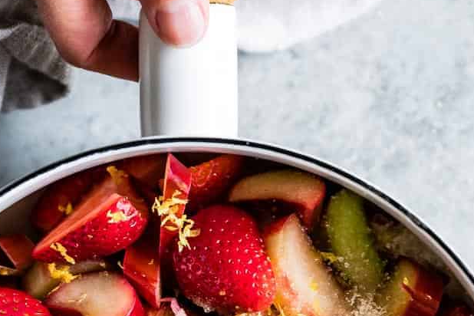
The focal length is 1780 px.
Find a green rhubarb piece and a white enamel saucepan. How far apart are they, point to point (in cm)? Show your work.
Green rhubarb piece: at (353, 243), depth ≈ 50.1 cm
White enamel saucepan: at (178, 130), depth ≈ 46.4 cm
Gap in the image plane ≈ 5.7 cm
Depth gap = 50.1 − 46.4 = 3.7 cm
Straight-line distance = √(gap in the image plane² + depth gap²) = √(5.7² + 3.7²) = 6.8 cm
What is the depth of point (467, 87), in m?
0.569
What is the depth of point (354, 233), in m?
0.500
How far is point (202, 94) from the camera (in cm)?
46.5
